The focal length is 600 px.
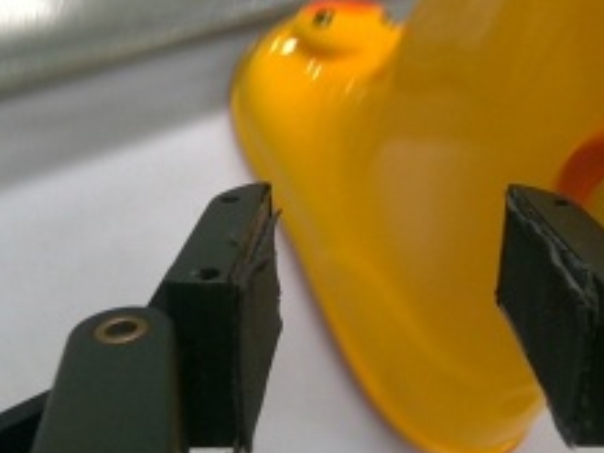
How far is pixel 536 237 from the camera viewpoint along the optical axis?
0.09 meters

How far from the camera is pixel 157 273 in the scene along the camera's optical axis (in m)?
0.22

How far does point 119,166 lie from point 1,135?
4.6 centimetres

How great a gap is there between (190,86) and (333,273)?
0.13 meters

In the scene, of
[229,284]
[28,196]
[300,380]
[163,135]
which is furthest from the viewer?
[163,135]

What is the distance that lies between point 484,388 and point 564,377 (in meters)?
0.09

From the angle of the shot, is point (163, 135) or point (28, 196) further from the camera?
point (163, 135)

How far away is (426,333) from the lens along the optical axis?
17.5 cm

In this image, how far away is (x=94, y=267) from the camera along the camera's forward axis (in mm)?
217

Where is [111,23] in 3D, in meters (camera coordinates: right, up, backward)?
(-0.089, 0.096, -0.292)

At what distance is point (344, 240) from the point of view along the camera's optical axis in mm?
202

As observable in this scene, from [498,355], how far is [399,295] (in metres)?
0.04

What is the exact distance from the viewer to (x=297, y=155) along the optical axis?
0.747ft

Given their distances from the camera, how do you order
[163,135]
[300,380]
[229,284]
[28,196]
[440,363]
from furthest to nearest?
[163,135] → [28,196] → [300,380] → [440,363] → [229,284]

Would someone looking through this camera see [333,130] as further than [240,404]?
Yes

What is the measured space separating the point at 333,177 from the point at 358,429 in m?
0.09

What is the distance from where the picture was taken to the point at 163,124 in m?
0.26

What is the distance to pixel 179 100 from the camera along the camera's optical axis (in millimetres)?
273

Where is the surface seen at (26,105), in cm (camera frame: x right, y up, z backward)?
(-11.2, 4.9, -25.4)

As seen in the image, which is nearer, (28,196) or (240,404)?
(240,404)

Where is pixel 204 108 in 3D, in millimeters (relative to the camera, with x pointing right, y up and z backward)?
(-43, 53, -273)

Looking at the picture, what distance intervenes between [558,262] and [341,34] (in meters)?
0.18

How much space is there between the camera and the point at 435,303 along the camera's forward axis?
0.17m
